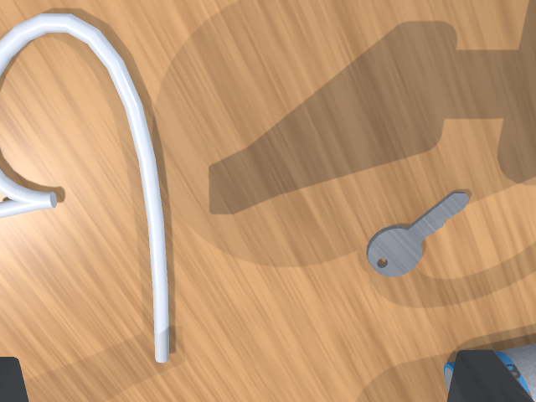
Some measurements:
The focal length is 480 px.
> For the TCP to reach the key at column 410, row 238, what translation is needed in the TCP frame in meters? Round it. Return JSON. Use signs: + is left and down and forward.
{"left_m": -0.06, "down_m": -0.01, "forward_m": 0.07}
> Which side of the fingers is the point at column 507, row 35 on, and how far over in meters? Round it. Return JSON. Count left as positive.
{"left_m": -0.09}
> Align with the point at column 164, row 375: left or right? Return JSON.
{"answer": "left"}
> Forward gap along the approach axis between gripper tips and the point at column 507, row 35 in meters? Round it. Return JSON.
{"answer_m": 0.07}
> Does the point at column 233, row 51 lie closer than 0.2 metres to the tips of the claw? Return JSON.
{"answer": true}
